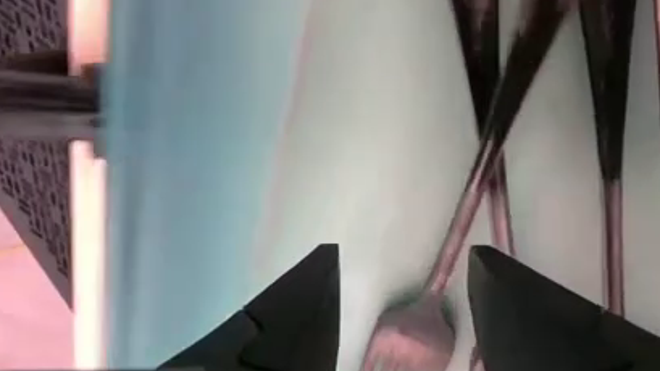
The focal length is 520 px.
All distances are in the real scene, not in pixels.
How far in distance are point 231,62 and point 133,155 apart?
0.152 ft

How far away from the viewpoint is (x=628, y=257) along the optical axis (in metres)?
0.130

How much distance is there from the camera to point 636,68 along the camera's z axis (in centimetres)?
11.3

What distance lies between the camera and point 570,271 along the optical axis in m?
0.135

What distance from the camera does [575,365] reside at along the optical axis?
0.204 ft

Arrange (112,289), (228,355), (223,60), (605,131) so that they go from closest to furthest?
(228,355) → (605,131) → (223,60) → (112,289)

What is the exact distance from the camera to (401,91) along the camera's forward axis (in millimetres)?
133

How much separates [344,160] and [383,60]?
30 mm

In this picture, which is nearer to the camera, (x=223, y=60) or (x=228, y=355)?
(x=228, y=355)

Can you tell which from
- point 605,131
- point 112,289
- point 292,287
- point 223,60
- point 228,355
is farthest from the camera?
point 112,289

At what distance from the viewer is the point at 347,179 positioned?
14.7 centimetres

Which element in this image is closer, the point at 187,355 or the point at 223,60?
the point at 187,355

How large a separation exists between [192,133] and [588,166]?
109 mm

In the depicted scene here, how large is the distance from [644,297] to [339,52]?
4.03 inches

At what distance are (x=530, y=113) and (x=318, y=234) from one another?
69 mm

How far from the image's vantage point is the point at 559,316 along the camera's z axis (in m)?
0.071

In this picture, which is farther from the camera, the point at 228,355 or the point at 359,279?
the point at 359,279

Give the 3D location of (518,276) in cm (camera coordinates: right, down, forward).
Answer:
(3.2, 1.5, 8.7)

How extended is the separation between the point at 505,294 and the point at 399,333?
3.13 inches

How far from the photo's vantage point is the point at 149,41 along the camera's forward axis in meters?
0.149

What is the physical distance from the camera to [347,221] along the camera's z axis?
152mm

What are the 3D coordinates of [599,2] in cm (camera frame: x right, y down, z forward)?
(5.9, -4.0, 11.0)

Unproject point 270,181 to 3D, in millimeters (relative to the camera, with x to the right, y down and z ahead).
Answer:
(-17, -1, 155)
